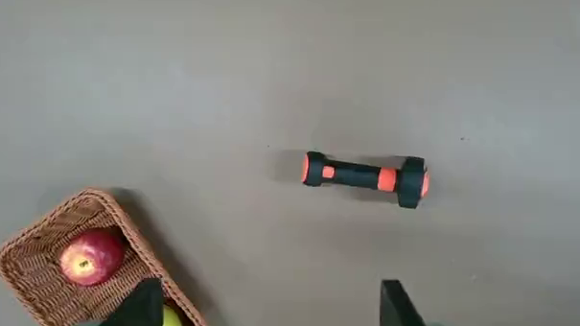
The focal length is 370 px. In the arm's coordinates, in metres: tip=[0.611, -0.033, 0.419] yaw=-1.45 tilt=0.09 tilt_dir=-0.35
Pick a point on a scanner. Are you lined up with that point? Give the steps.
Scanner: pixel (366, 177)
Going straight down, the gripper lands at: (281, 185)
Offset right in the image ≈ 0.118 m
Offset up in the image ≈ 0.016 m
Image right, in the arm's axes = (cos(yaw), sin(yaw)) = (cos(-1.45), sin(-1.45)) = (0.121, -0.993)
Image up, in the arm's axes = (-sin(yaw), cos(yaw)) = (0.993, 0.121)
Move = offset right × image right + offset up × image up = 0.118 × (0.121, -0.993) + 0.016 × (0.993, 0.121) = (0.030, -0.115) m
Target = tip + move = (0.611, -0.033) + (0.030, -0.115) = (0.641, -0.148) m
Length of the move = √(0.030² + (-0.115)²) = 0.119 m
Lined up (within 0.02 m)? 0.119 ≥ 0.02, so no
